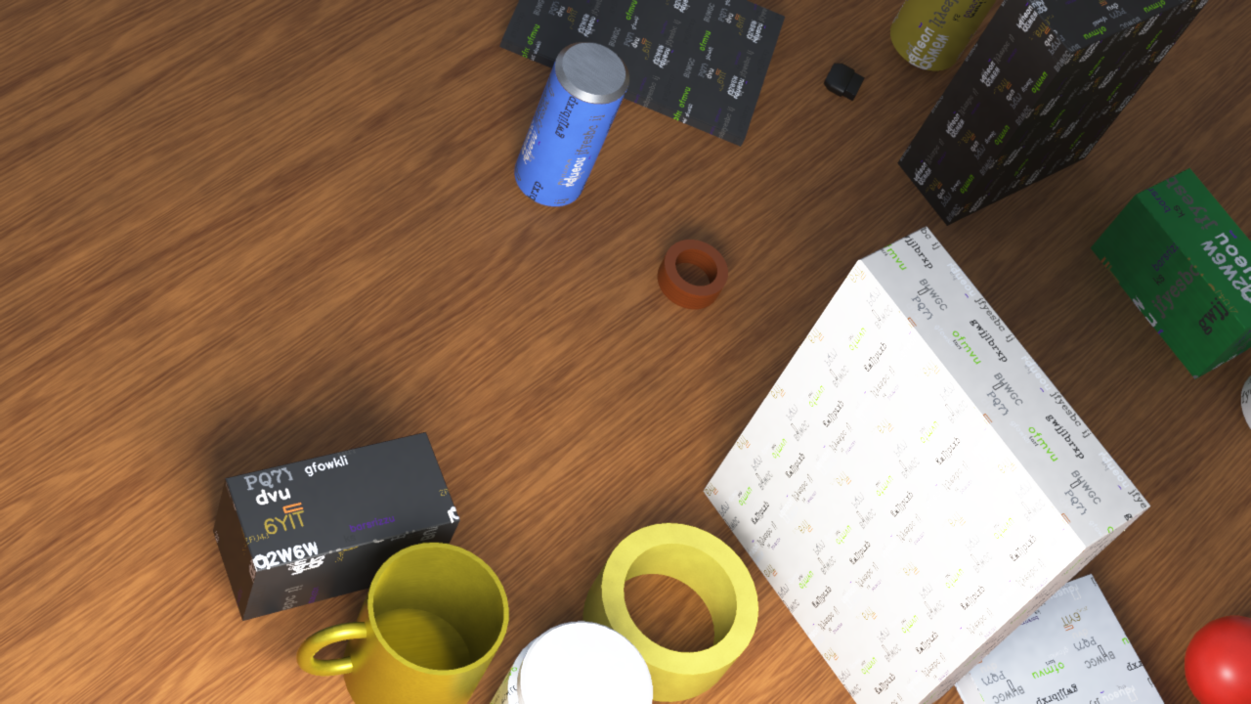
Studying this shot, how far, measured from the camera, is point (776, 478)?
4.318ft

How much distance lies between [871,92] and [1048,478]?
1.940 ft

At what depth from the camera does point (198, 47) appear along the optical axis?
1.474 metres

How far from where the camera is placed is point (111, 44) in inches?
57.27

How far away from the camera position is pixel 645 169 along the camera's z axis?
1.529 meters

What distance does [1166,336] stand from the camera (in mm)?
1578

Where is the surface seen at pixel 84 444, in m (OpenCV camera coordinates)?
(-0.345, 0.059, 1.292)

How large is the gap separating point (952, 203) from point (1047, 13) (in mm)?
198

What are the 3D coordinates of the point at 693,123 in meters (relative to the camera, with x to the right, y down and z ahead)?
(0.052, -0.176, 1.560)

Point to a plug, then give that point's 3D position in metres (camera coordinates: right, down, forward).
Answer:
(843,81), at (0.174, -0.216, 1.616)

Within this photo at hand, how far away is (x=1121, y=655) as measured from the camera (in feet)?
4.575

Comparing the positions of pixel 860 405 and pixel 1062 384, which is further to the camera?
pixel 1062 384

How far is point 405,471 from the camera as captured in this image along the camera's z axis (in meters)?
1.257

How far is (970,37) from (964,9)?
4.6 centimetres

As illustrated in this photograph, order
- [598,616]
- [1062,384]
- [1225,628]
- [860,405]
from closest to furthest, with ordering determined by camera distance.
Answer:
[860,405], [598,616], [1225,628], [1062,384]

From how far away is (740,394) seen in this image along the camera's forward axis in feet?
4.752

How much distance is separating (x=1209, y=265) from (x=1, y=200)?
2.884 feet
